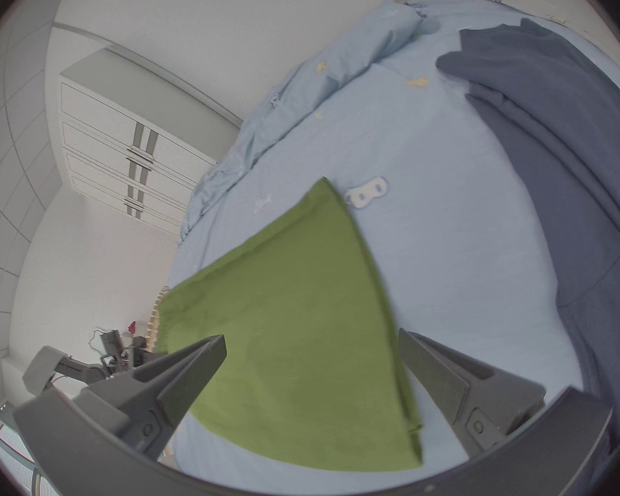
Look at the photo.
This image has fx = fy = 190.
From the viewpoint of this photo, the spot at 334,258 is 17.7 centimetres away.
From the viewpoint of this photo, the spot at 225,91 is 110.4 centimetres away.
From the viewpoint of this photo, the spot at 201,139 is 110.2 centimetres away.
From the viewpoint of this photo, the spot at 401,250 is 14.1 centimetres away.
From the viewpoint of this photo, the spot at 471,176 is 11.6 centimetres away.
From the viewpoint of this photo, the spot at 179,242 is 114.0 centimetres away.
